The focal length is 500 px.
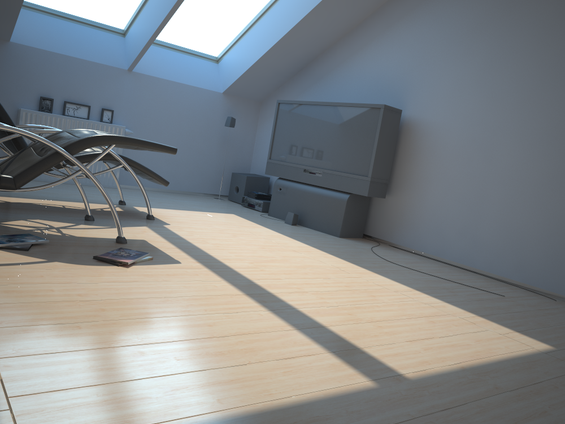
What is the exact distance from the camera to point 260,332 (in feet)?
7.07

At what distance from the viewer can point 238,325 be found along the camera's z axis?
219 centimetres

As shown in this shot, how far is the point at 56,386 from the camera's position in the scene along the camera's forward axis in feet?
4.71

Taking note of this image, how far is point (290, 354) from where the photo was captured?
1967 mm

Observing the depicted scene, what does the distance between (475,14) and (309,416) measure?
14.7 ft

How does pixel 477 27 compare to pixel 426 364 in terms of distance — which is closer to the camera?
pixel 426 364

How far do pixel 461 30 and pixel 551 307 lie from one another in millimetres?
2767

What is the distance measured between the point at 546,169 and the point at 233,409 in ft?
12.1

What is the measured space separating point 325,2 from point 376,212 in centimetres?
241

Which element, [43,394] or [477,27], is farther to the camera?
[477,27]

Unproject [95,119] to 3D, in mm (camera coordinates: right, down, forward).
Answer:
(-2324, -1153, 6207)

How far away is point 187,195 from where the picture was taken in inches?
274

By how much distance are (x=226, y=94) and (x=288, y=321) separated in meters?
5.41

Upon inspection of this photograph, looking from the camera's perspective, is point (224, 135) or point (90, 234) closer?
point (90, 234)

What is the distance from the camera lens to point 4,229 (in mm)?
3207

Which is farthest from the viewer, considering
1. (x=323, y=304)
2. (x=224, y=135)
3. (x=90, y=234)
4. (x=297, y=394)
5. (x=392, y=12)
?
(x=224, y=135)

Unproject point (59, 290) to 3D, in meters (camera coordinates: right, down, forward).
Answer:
(-1.00, 0.35, 2.25)

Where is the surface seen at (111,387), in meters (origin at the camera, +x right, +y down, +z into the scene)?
(-0.51, 0.52, 1.48)

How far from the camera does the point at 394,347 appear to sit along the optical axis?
2.25m

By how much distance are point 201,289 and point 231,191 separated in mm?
4646

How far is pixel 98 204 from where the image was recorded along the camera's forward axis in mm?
4845

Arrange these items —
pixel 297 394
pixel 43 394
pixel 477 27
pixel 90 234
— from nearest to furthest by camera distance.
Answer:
1. pixel 43 394
2. pixel 297 394
3. pixel 90 234
4. pixel 477 27

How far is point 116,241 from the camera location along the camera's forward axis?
3386 mm
